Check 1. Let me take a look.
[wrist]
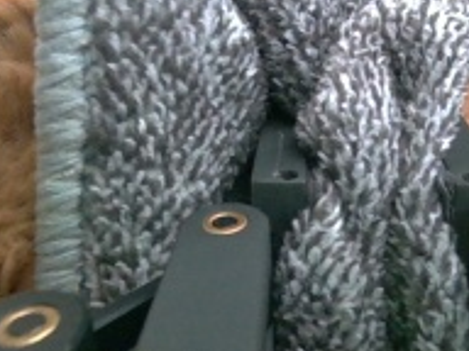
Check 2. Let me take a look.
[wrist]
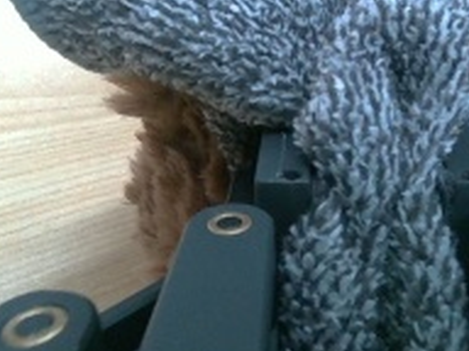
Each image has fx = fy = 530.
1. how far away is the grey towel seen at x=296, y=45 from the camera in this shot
87 mm
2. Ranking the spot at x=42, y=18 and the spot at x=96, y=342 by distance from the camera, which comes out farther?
The spot at x=42, y=18
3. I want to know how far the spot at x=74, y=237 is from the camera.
180 mm
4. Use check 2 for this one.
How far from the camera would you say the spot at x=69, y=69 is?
223 mm
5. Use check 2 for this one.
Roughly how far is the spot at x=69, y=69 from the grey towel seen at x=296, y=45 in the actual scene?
156 mm
